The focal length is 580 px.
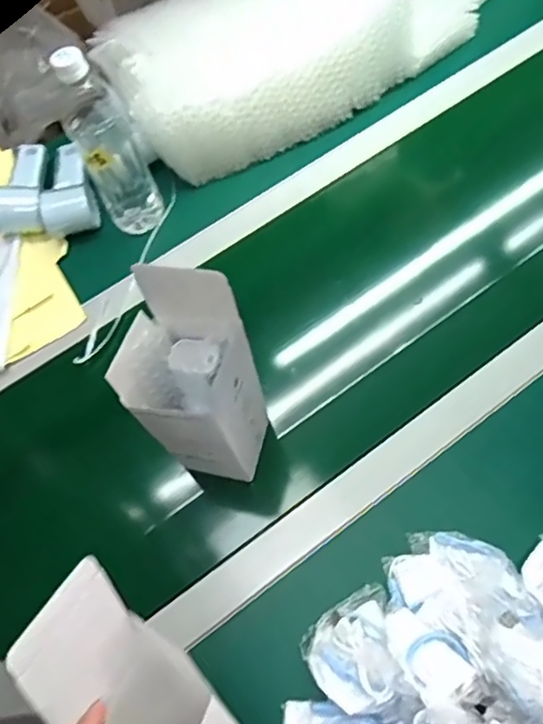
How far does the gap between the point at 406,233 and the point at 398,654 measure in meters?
0.87

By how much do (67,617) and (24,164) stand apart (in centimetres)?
63.7

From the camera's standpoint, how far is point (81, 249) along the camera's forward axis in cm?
72.8

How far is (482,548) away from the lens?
1.624 ft

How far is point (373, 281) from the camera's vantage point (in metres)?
1.23

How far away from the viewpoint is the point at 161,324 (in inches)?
17.80

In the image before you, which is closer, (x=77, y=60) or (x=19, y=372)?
(x=77, y=60)

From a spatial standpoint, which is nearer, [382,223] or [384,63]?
[384,63]

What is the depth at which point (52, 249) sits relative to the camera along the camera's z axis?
72.3 cm

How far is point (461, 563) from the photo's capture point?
0.49 meters

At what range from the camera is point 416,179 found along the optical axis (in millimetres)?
1078

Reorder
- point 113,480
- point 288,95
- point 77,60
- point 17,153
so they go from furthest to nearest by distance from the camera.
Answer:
point 113,480
point 17,153
point 288,95
point 77,60

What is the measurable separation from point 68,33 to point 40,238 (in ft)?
2.95

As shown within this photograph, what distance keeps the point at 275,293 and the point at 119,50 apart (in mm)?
637

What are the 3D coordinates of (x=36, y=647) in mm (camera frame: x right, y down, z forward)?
(-121, 147, 299)

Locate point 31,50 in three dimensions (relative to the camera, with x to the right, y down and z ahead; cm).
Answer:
(-53.0, -68.8, 128.3)

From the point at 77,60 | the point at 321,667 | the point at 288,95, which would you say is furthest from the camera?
the point at 288,95

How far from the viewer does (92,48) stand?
74.3 cm

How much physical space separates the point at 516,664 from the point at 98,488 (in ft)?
2.59

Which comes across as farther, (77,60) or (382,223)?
(382,223)

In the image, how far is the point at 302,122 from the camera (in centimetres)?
73.7

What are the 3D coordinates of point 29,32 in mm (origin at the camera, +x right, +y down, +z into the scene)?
(-527, -719, 1268)

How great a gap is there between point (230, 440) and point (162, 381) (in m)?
0.08
